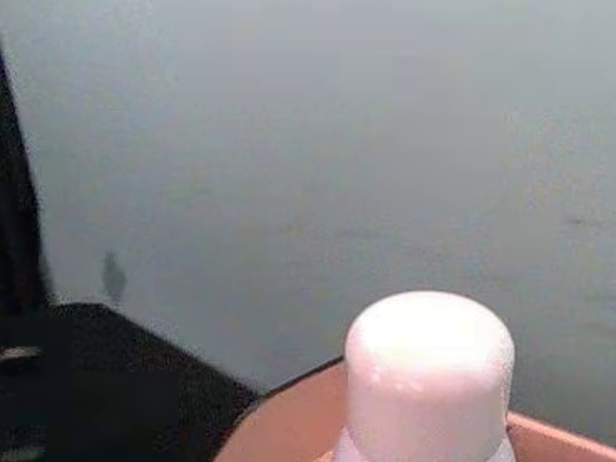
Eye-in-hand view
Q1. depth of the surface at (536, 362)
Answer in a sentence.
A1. The camera is separated from the surface at (536, 362) by 390 millimeters.

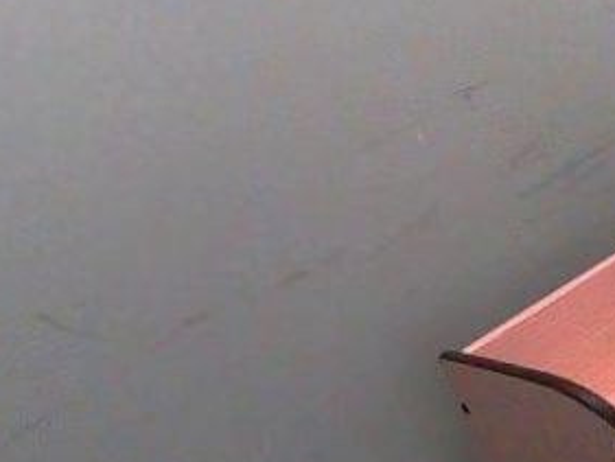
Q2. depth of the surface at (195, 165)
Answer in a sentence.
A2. The camera is separated from the surface at (195, 165) by 412 millimeters.

